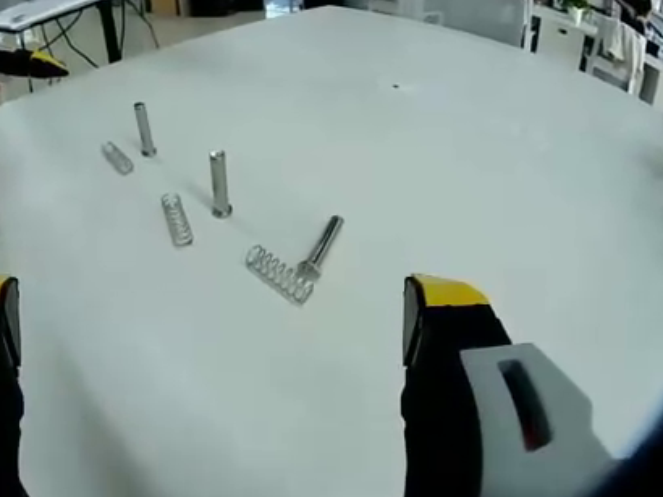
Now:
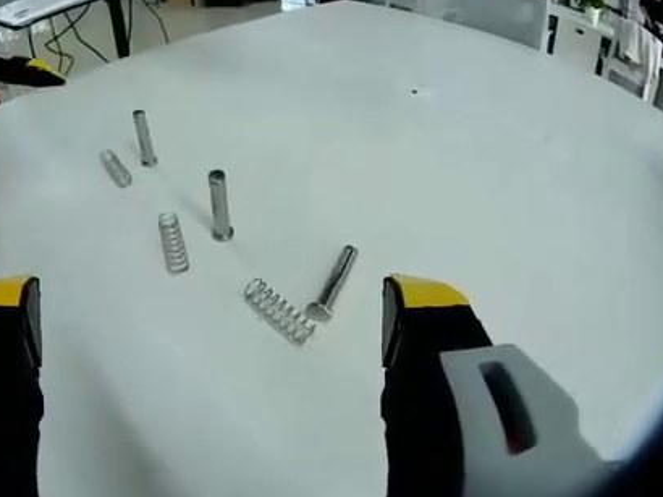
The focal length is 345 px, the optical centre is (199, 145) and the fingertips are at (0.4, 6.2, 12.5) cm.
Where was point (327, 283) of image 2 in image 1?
[317, 245]
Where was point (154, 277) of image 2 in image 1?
[158, 252]
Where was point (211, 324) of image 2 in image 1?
[216, 289]
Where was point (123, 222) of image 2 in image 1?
[126, 206]
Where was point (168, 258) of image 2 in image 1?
[173, 233]
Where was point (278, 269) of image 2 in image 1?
[275, 238]
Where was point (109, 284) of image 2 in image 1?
[116, 260]
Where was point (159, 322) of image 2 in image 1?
[167, 290]
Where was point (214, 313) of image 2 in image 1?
[215, 281]
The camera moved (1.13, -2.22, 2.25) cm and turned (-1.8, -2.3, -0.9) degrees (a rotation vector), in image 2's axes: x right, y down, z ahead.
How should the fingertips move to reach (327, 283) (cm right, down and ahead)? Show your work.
Same point in image 1: (317, 245)
Lens distortion: too large to triangulate
Depth ≈ 20.5 cm
Right of the camera ≈ 8.6 cm
Down from the camera ≈ 9.2 cm
Offset = (right, down, depth) - fingertips = (8.6, 9.2, 20.5) - (0.4, 6.2, 12.5) = (8.2, 3.0, 8.0) cm
Between the fingers? no
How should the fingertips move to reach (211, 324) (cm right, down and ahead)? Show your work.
Same point in image 1: (216, 289)
Lens distortion: too large to triangulate
Depth ≈ 19.4 cm
Right of the camera ≈ 0.7 cm
Down from the camera ≈ 11.2 cm
Offset = (right, down, depth) - fingertips = (0.7, 11.2, 19.4) - (0.4, 6.2, 12.5) = (0.3, 5.0, 6.9) cm
Between the fingers? no
